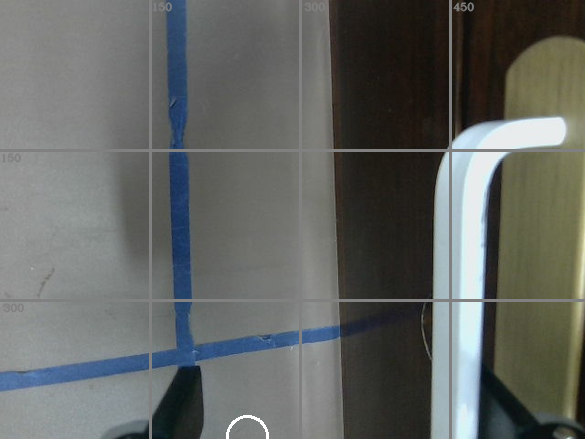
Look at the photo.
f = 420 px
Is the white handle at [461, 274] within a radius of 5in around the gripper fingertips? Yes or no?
Yes
